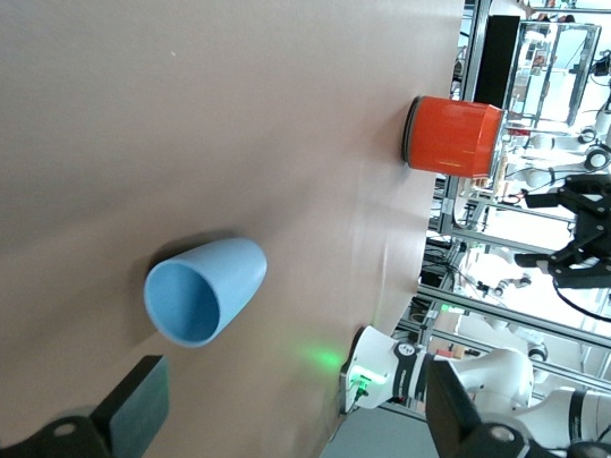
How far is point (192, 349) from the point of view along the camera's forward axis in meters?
0.469

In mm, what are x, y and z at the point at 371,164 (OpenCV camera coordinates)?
(130, -126, 855)

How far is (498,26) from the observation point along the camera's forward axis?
1.756 metres

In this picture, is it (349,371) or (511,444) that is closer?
(511,444)

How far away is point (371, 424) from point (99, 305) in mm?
905

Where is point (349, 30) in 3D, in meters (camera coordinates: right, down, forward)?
(0.065, -0.292, 0.633)

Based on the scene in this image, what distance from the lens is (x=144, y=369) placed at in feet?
0.469

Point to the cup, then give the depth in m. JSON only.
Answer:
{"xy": [203, 298], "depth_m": 0.426}

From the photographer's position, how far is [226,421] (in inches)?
22.34

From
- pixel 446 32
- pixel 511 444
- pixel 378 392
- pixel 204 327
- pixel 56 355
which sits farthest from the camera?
pixel 446 32

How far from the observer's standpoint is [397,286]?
132.1 cm

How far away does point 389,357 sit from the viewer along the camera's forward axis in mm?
987

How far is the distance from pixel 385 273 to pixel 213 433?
0.705 m

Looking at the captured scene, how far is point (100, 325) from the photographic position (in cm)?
35.3

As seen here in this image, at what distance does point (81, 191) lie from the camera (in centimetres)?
31.1

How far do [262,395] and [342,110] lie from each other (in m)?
0.443

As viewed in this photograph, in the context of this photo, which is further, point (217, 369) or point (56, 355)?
point (217, 369)

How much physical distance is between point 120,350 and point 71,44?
241 millimetres
